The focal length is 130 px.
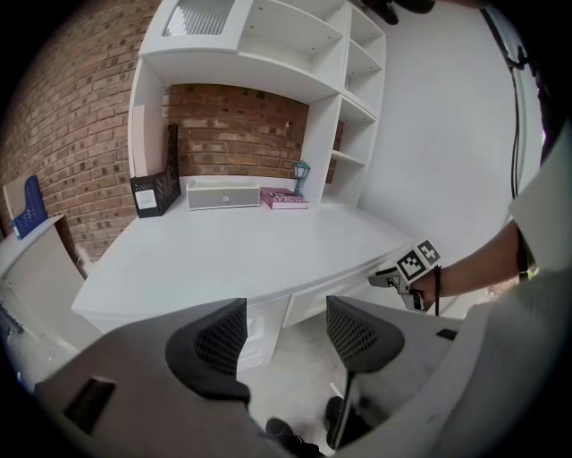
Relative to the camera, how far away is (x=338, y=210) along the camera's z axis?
0.621 metres

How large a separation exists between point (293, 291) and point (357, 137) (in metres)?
0.857

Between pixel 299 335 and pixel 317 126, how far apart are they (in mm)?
1204

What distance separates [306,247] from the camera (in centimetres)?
31.4

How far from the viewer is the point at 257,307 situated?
19.5cm

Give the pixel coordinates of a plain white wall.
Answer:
(447,153)

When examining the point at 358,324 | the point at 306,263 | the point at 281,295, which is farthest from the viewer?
the point at 306,263

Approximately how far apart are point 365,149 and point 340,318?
0.825 meters

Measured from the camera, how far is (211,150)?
1.881 feet

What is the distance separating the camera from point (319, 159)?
0.569m

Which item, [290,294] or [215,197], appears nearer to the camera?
[290,294]

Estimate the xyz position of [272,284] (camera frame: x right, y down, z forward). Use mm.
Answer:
(-24, 91, 206)

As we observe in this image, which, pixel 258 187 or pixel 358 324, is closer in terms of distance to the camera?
pixel 358 324

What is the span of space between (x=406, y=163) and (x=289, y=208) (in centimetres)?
71.4

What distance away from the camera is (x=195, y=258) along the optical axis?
222mm

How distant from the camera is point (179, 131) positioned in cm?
45.7

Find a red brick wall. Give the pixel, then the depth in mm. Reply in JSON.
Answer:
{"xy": [232, 121], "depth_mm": 544}

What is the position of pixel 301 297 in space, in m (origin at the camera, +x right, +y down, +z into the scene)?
(0.028, 0.129, 0.234)

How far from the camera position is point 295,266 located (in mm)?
253
